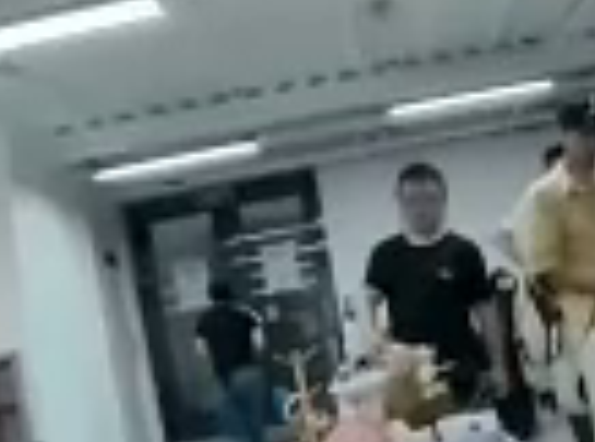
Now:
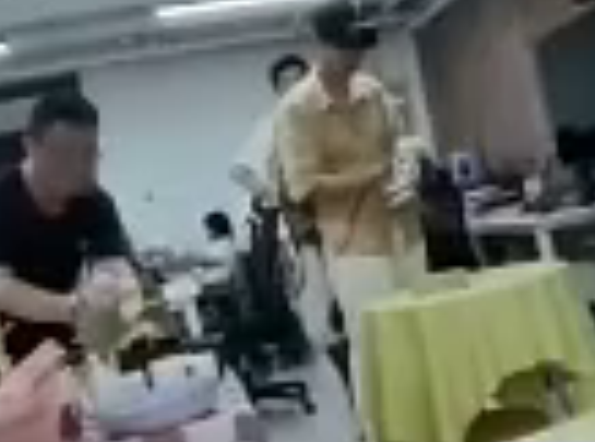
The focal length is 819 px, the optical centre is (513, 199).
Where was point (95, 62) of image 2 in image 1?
[331, 157]
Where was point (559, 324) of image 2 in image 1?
out of view
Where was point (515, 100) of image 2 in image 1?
out of view
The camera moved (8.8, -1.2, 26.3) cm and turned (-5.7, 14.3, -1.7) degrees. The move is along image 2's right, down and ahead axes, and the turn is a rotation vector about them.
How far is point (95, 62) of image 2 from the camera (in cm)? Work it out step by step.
In image 1: (331, 157)
Lens distortion: too large to triangulate
Depth by eye ≈ 518.6 cm
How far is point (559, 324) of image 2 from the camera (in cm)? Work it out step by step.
In image 1: out of view, so can't triangulate
Depth by eye ≈ 210.4 cm
